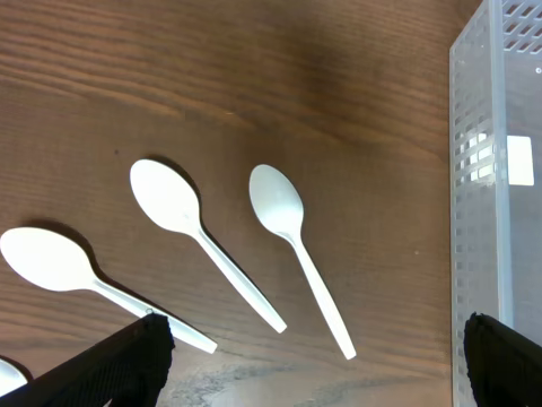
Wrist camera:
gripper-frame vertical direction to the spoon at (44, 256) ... Down
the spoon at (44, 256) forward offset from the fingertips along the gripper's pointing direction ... 15 cm
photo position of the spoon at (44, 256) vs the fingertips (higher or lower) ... Higher
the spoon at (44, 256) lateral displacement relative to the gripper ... Left 20 cm
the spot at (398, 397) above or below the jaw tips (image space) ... Below
